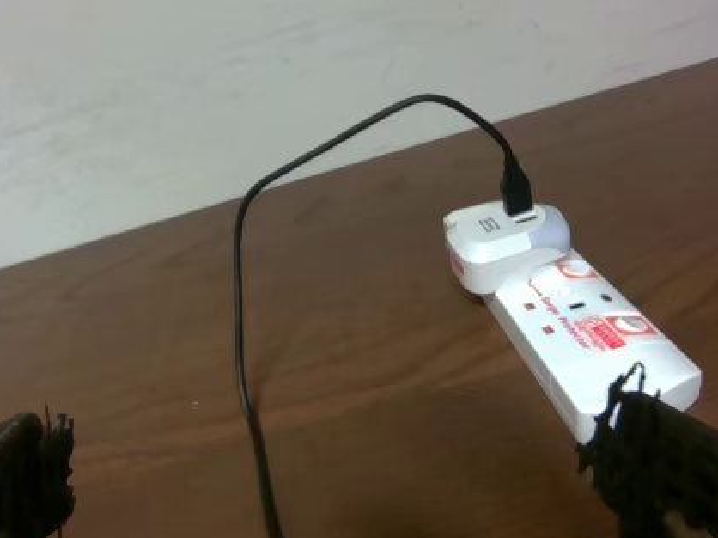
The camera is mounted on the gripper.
Prompt: Can you see if the socket @ x=596, y=332 is left of the fingertips? Answer yes or no.
Response: no

Prompt: How deep is the charger @ x=504, y=239 relative to the fingertips, in the gripper's pointing direction?
Response: About 237 millimetres along the axis.

Prompt: Should the hand be moved left or right to match up with the charger @ x=504, y=239?
Response: I'm going with right.

Prompt: 100 millimetres forward along the gripper axis — would that still leave it short of the socket @ x=596, y=332? Answer yes or no.
Response: yes

